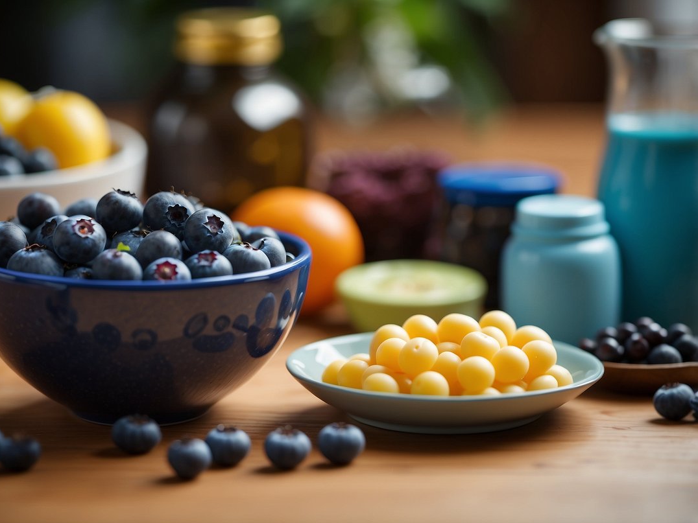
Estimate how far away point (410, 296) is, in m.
0.805
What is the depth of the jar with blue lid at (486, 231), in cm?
83.9
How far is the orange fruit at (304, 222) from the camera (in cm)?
83.9
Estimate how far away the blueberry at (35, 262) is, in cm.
63.8
